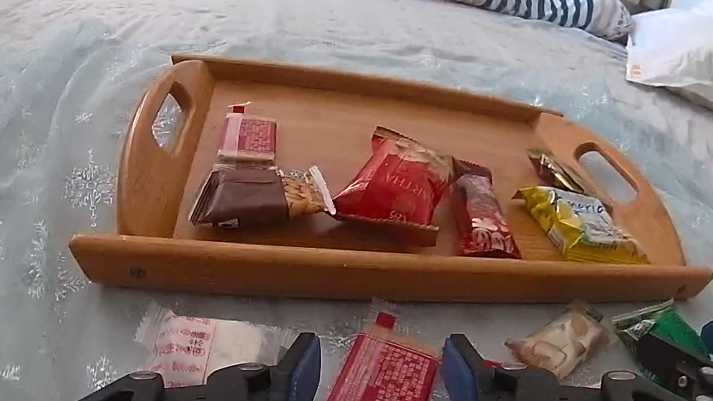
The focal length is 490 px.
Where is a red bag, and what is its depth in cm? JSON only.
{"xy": [396, 183], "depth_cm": 25.0}
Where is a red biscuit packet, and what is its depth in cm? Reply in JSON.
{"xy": [379, 394], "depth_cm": 17.3}
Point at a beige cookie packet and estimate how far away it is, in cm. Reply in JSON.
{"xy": [560, 341], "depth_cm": 21.4}
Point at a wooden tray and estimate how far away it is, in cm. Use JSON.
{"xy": [389, 272], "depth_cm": 21.9}
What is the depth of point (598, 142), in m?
0.40
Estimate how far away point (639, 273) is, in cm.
26.2
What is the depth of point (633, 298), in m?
0.27
